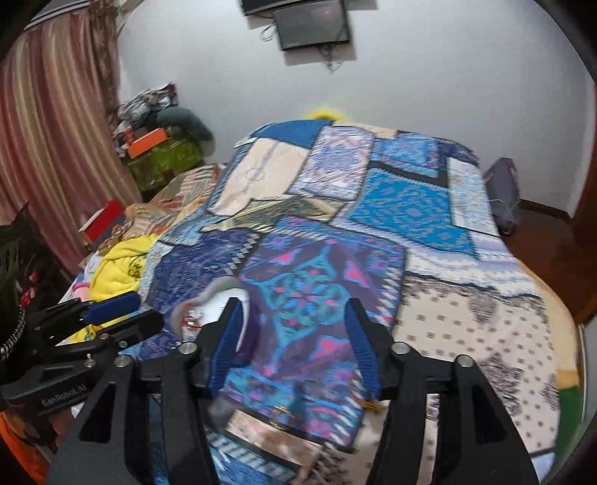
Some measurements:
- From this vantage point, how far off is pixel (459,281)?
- Around 8.7 inches.
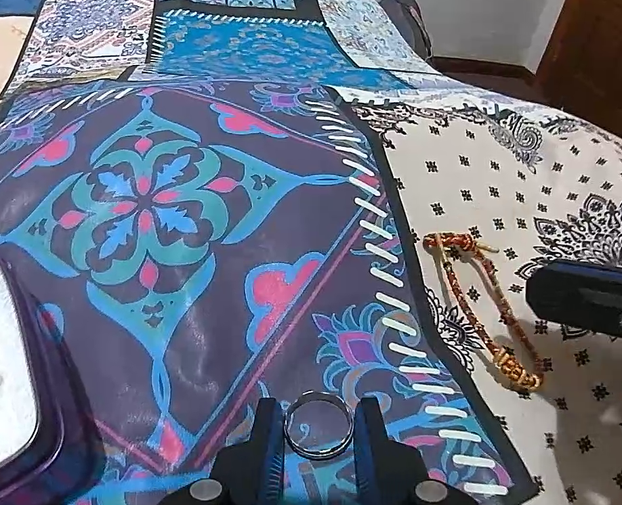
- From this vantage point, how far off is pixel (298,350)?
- Around 5.3 inches.
